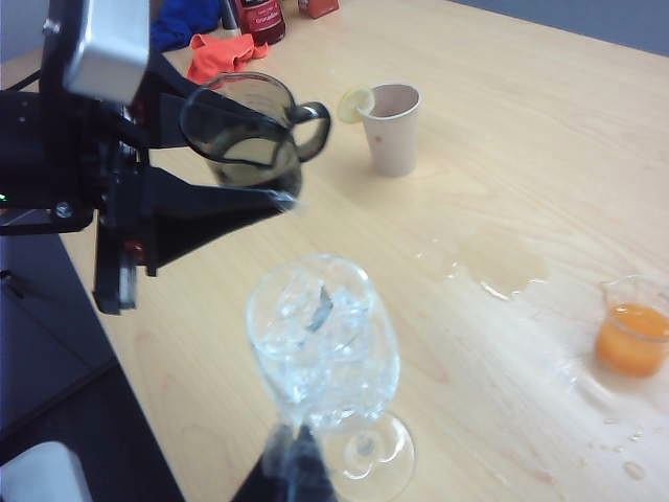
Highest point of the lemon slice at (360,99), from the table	11.0cm
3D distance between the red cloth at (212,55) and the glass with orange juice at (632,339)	79.0cm
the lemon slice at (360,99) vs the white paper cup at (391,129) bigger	the white paper cup
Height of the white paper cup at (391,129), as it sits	9.2cm
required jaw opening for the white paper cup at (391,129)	6.1cm
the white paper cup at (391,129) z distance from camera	53.2cm
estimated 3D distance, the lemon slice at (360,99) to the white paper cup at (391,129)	5.1cm
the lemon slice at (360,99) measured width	2.9cm
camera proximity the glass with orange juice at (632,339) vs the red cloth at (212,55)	the glass with orange juice
